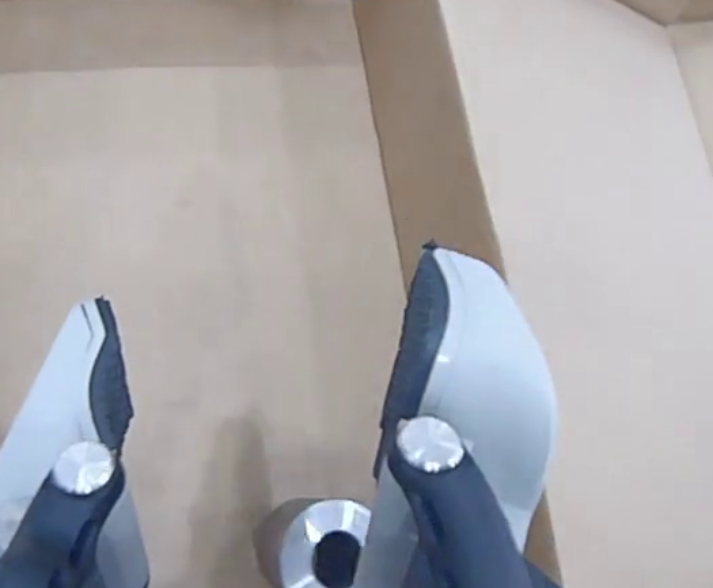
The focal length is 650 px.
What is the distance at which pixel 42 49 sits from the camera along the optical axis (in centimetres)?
27.1

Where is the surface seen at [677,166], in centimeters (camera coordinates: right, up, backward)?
(16.1, 6.5, -34.4)

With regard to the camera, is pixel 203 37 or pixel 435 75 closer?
pixel 435 75

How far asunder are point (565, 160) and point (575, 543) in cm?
14.8

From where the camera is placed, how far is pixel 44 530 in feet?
0.25

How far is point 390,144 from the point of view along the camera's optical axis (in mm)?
296

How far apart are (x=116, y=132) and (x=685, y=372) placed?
26.5 centimetres

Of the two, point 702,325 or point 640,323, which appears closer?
point 640,323

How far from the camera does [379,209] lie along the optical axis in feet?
0.97

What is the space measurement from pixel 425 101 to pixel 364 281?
79 mm

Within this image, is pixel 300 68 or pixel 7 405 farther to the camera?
pixel 300 68

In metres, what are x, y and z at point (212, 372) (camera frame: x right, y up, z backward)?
(-0.060, -0.032, -0.257)

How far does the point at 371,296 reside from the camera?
0.28m

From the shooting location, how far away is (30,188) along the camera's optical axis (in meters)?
0.26

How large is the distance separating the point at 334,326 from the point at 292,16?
15.2 centimetres

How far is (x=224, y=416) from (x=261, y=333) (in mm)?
37

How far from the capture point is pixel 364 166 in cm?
30.0

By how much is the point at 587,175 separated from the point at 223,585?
0.22m

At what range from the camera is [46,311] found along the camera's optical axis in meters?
0.24

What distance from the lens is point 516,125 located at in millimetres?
260

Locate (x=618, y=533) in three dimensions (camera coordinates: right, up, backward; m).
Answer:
(0.088, -0.081, -0.227)

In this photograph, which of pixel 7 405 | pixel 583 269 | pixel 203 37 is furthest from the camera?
pixel 203 37

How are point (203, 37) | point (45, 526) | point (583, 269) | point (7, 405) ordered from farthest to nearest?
1. point (203, 37)
2. point (583, 269)
3. point (7, 405)
4. point (45, 526)
